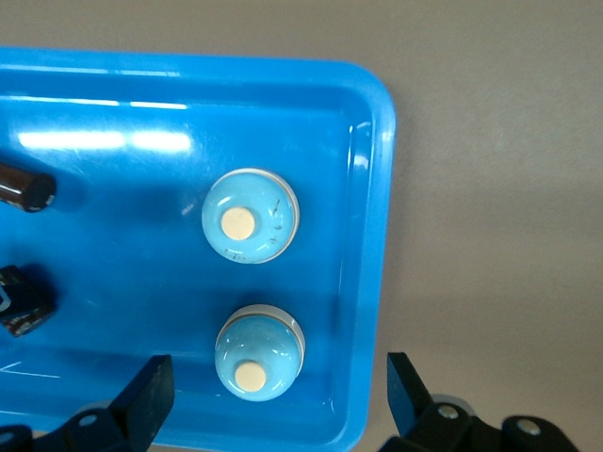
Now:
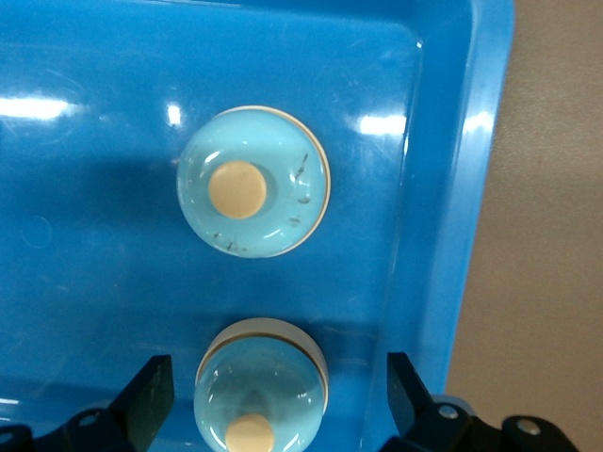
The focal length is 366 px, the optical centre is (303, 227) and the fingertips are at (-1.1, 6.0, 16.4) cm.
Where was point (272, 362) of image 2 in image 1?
[264, 330]
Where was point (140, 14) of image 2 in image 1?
[175, 113]
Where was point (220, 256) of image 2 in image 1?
[230, 263]
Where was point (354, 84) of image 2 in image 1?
[312, 152]
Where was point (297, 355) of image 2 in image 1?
[281, 327]
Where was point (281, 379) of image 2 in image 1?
[271, 342]
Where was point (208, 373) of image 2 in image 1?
[223, 339]
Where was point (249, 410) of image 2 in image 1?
[249, 359]
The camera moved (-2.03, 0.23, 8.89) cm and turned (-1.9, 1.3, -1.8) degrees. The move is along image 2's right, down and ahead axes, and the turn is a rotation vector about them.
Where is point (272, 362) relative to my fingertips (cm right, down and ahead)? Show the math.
In image 1: (264, 330)
Lens distortion: small
With the camera's turn undone = (264, 330) rotated by (1.9, -1.3, 1.8) degrees = (253, 316)
Disparity in y = 316 - 362 = -46 px
Pixels from centre = 316 - 227 = 89 px
Depth = (focal length * move down - pixels from centre * move ahead) / disparity = (366 * 0.23 - 89 * 8.89) / (-46) = (84.18 - 791.21) / (-46) = -707.03 / (-46) = 15.4 cm
Right of the camera = (x - centre x) * depth / focal length = (272 - 303) * 15.4 / 366 = -1.3 cm
Down from the camera = (y - centre y) * depth / focal length = (362 - 227) * 15.4 / 366 = 5.7 cm
Offset = (right, down, depth) - fingertips = (-1.3, 5.7, 15.4) - (-1.1, 6.0, 16.4) = (-0.2, -0.3, -1.0) cm
Between the fingers? yes
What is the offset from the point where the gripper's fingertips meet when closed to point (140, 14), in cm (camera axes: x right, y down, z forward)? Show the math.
In image 1: (175, 113)
Lens distortion: small
With the camera's turn undone = (175, 113) rotated by (1.9, -1.3, 1.8) degrees = (168, 94)
Disparity in y = 94 - 14 = 80 px
Pixels from centre = 94 - 227 = -133 px
Depth = (focal length * move down - pixels from centre * move ahead) / disparity = (366 * 0.23 - (-133) * 8.89) / 80 = (84.18 - (-1182.37)) / 80 = 1266.55 / 80 = 15.8 cm
Right of the camera = (x - centre x) * depth / focal length = (140 - 303) * 15.8 / 366 = -7.0 cm
Down from the camera = (y - centre y) * depth / focal length = (14 - 227) * 15.8 / 366 = -9.2 cm
Offset = (right, down, depth) - fingertips = (-7.0, -9.2, 15.8) - (-1.1, 6.0, 16.4) = (-5.9, -15.2, -0.6) cm
Between the fingers? no
